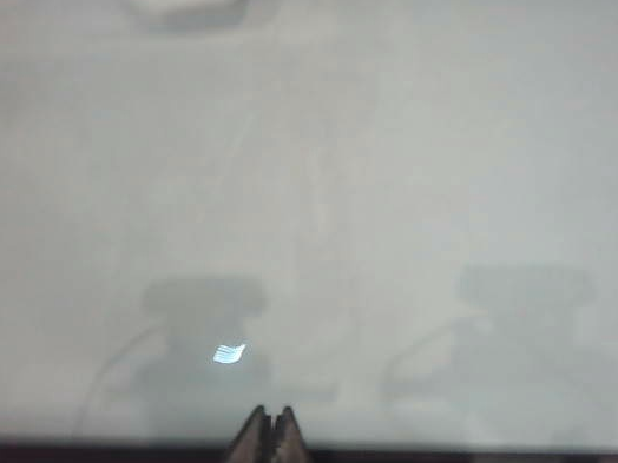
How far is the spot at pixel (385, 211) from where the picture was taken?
26.8cm
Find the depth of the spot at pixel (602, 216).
25.9cm
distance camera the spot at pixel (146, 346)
27.3cm
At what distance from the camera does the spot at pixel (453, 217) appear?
26.5cm
